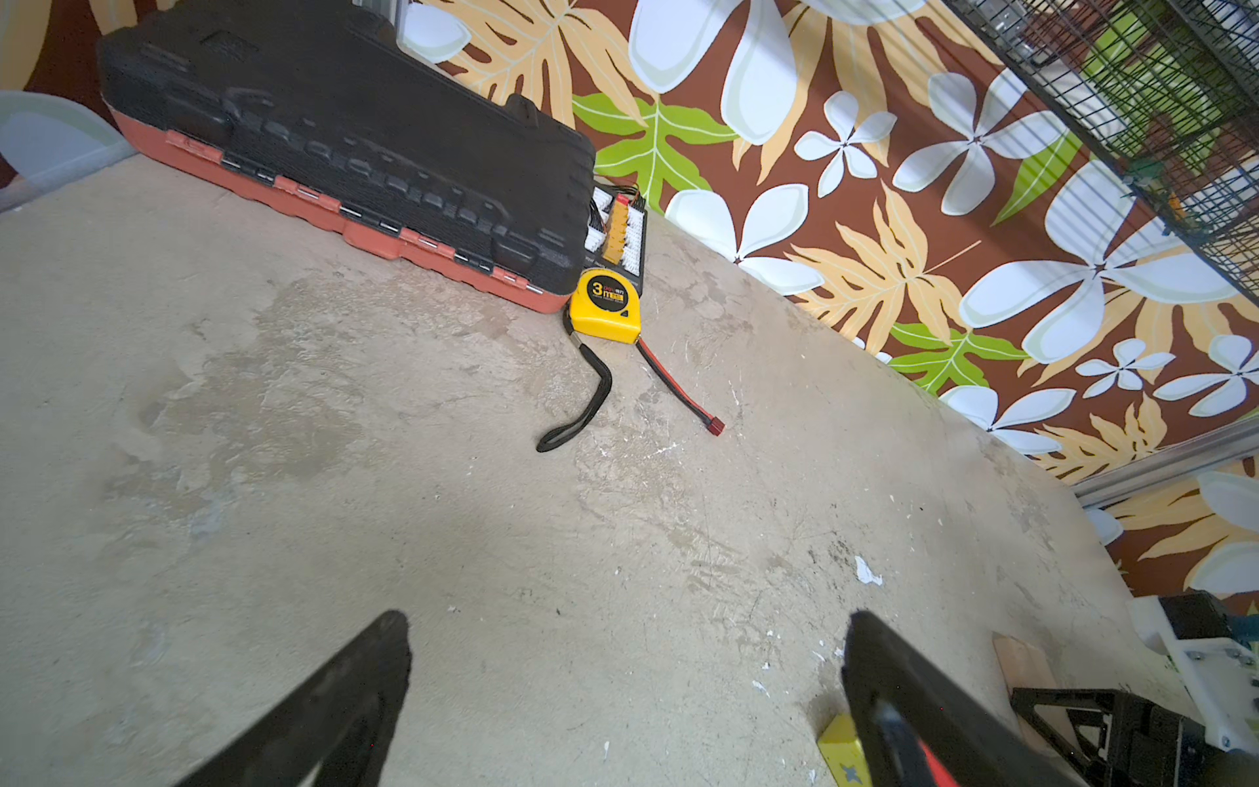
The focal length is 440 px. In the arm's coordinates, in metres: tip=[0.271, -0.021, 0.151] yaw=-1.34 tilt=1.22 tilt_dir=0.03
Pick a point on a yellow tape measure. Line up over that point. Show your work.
Yellow tape measure: at (605, 315)
Spot straight below the gripper: (463, 718)
Offset right in the image ≈ 0.047 m
Offset up in the image ≈ 0.240 m
Image right, in the arm's axes = (cos(yaw), sin(yaw)) = (cos(-1.34), sin(-1.34)) = (0.229, -0.973)
Image up, in the arm's axes = (-sin(yaw), cos(yaw)) = (0.973, 0.229)
Move = offset right × image right + offset up × image up = 0.047 × (0.229, -0.973) + 0.240 × (0.973, 0.229) = (0.244, 0.009) m
New position = tip + move = (0.271, -0.021) + (0.244, 0.009) = (0.515, -0.012) m
Length of the move = √(0.244² + 0.009²) = 0.244 m
Lined up before the move (within 0.02 m)? 0.244 ≥ 0.02, so no
